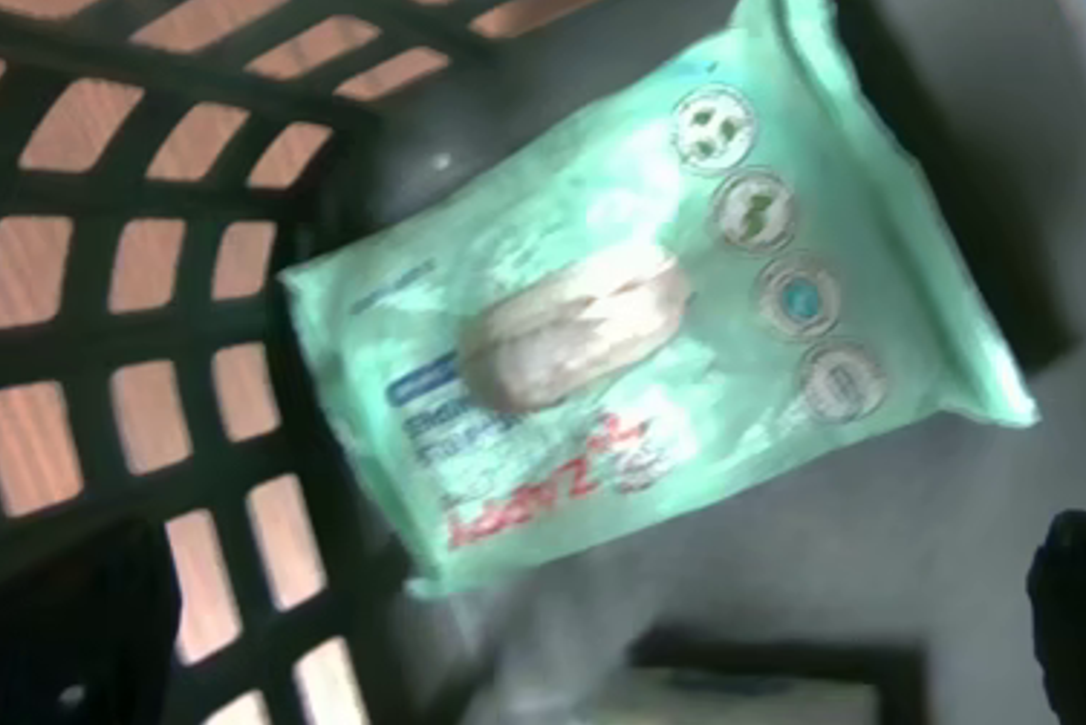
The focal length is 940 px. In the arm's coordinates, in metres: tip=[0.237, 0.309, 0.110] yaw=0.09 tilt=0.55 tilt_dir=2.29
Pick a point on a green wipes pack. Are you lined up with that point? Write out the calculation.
Green wipes pack: at (674, 310)
Where the gripper would land: (722, 431)
Offset right in the picture ~ -0.007 m
Offset up in the picture ~ 0.021 m
Picture right, in the arm's axes = (cos(yaw), sin(yaw)) = (cos(0.09), sin(0.09)) = (0.996, 0.090)
Picture up, in the arm's axes = (-sin(yaw), cos(yaw)) = (-0.090, 0.996)
Move = offset right * picture right + offset up * picture up = -0.007 * (0.996, 0.090) + 0.021 * (-0.090, 0.996) = (-0.009, 0.020) m
Goal = tip + move = (0.237, 0.309) + (-0.009, 0.020) = (0.228, 0.329) m
Distance to move = sqrt((-0.009)**2 + 0.020**2) = 0.022 m
Lined up (within 0.02 m)? 0.022 >= 0.02, so no
